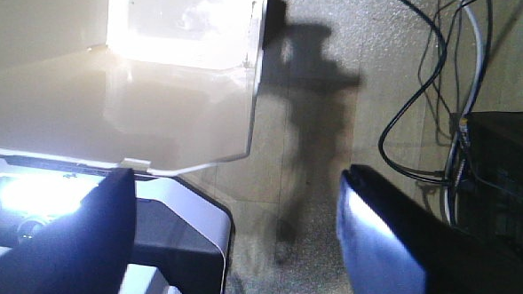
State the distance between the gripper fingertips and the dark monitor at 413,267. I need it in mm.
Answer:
~53 mm
